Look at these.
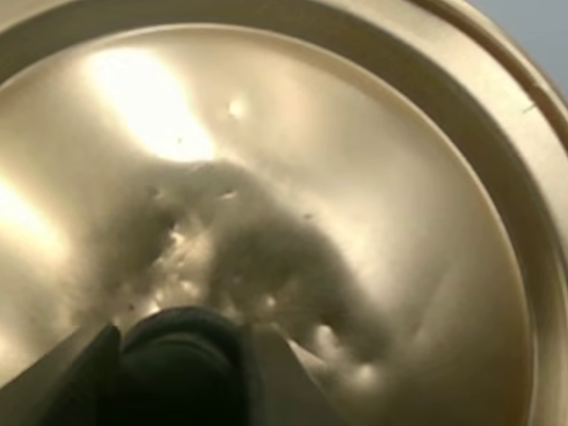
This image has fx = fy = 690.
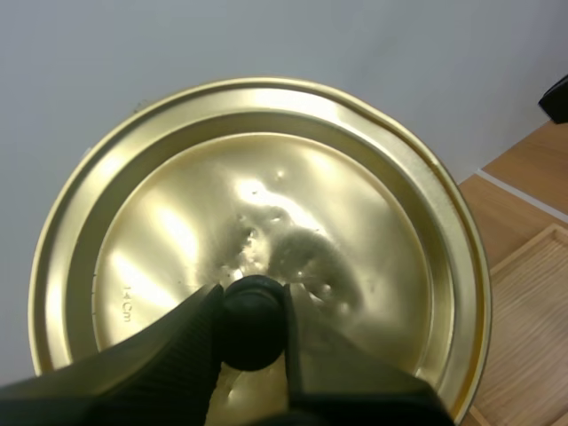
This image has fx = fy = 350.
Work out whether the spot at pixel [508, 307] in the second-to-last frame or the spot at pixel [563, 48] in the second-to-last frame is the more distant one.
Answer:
The spot at pixel [563, 48] in the second-to-last frame
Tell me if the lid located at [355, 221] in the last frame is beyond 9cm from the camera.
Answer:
Yes
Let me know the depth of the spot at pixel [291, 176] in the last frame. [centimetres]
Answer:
Approx. 14.0cm
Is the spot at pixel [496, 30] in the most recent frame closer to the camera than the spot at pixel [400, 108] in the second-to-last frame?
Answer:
No
